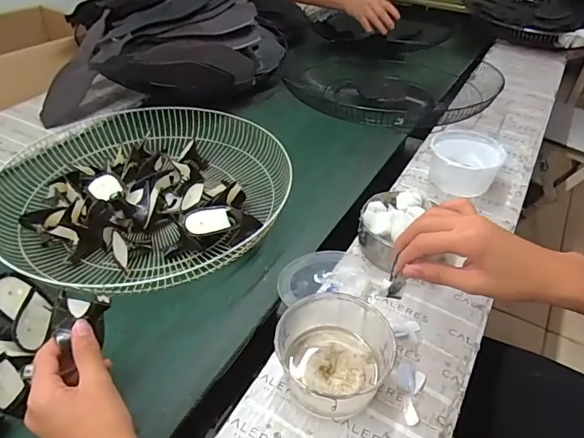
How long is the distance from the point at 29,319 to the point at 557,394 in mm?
673

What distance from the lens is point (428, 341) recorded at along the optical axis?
0.505m

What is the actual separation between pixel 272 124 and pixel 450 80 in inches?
22.02

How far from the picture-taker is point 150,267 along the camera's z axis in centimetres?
59.8

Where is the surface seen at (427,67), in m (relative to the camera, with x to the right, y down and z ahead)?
(0.362, -0.406, 1.162)

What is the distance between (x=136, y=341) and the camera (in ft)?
1.687

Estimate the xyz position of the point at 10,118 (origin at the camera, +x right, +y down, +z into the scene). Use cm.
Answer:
(-58.4, -20.9, 90.0)

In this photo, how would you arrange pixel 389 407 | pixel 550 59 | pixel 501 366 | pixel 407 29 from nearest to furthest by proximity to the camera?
pixel 389 407
pixel 501 366
pixel 550 59
pixel 407 29

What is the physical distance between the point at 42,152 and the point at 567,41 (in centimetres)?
131.8

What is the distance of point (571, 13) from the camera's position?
4.030 feet

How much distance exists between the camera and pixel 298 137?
0.846 m

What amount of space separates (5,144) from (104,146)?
0.633 feet

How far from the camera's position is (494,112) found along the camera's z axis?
3.137 ft

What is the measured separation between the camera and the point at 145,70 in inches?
33.54

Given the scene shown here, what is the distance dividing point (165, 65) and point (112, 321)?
0.529m

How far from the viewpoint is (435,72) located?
1.159m

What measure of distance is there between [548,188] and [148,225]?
4.641ft

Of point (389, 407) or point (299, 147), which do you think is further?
point (299, 147)

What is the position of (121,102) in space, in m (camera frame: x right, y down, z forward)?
(-0.383, -0.261, 0.976)

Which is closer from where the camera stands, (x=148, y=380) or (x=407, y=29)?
(x=148, y=380)

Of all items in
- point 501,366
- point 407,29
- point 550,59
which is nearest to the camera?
point 501,366

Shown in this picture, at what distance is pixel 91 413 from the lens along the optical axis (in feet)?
1.154

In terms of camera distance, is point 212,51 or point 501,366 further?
point 212,51
